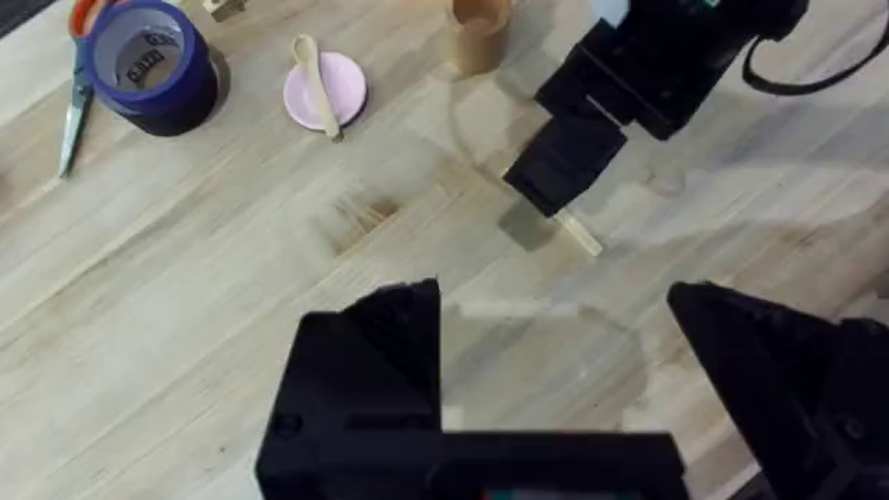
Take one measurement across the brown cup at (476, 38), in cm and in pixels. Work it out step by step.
Physical size ≈ 5.0 cm
Edge pixels: (449, 38), (506, 38)
Size in the image = 506 - 449 = 57 px
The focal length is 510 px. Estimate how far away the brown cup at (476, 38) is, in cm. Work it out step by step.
Distance = focal length × physical size / size in the image = 510 × 5.0 / 57 = 44.7 cm
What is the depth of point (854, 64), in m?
0.468
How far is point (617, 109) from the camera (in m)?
0.255
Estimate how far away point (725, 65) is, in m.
0.246
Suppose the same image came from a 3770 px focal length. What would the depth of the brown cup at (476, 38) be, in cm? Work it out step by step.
Distance = focal length × physical size / size in the image = 3770 × 5.0 / 57 = 330.7 cm
